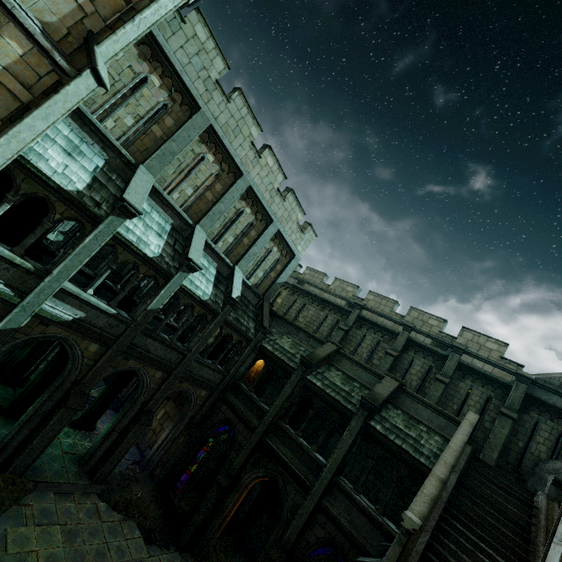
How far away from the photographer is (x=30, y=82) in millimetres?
6223

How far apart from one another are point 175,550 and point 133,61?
18703 mm

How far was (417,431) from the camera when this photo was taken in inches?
452

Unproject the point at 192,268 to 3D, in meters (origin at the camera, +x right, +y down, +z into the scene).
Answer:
(-3.62, -0.52, 11.52)

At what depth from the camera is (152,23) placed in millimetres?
7586

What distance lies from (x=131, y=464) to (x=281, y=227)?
14.6 m

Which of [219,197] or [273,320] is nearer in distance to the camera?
[219,197]

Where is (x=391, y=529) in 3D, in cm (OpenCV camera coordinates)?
(373, 842, 951)

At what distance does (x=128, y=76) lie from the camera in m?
9.53

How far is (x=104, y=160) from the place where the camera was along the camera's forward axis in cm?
976

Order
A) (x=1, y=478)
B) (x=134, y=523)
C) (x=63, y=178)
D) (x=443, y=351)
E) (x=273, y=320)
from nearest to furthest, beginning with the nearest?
(x=63, y=178), (x=1, y=478), (x=134, y=523), (x=443, y=351), (x=273, y=320)

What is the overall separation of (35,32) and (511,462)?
21.4m

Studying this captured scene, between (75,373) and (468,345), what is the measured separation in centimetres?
1859

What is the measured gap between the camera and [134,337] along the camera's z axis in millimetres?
10984

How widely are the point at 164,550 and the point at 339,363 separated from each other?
10.8 m

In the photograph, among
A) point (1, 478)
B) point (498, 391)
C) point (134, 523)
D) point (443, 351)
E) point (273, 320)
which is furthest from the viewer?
point (273, 320)

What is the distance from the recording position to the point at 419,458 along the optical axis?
34.2 feet

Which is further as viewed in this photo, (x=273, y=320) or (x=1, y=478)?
(x=273, y=320)

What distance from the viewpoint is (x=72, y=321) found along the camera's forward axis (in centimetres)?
938

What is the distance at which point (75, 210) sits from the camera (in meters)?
8.66

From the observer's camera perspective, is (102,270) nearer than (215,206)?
No

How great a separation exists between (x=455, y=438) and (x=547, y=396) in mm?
7096

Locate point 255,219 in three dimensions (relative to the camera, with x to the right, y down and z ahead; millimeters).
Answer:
(-1355, -3353, 15219)
